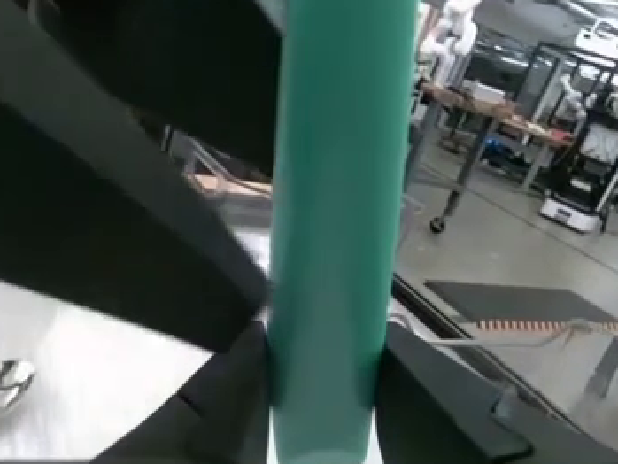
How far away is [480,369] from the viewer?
0.593 metres

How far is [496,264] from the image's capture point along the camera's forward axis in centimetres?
402.9

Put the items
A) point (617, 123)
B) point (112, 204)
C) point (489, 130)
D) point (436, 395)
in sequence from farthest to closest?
point (617, 123), point (489, 130), point (436, 395), point (112, 204)

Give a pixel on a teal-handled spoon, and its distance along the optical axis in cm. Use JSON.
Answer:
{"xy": [347, 135], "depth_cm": 8.3}

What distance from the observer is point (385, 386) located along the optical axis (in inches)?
3.58

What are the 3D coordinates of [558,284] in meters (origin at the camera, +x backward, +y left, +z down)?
(-4.071, -1.700, 0.362)

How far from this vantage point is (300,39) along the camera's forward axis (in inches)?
3.12

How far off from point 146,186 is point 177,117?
5.0 centimetres

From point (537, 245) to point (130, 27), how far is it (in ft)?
16.788

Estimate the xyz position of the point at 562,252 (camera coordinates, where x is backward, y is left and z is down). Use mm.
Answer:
(-4933, -2086, 173)

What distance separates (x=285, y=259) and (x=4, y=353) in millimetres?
349

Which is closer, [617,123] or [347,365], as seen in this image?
[347,365]

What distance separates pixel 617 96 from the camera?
18.212ft

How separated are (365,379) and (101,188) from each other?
57 mm

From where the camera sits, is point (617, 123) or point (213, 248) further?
point (617, 123)

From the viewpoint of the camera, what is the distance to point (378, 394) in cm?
9.4

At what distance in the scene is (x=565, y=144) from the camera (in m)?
5.687

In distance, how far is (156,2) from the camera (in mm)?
95
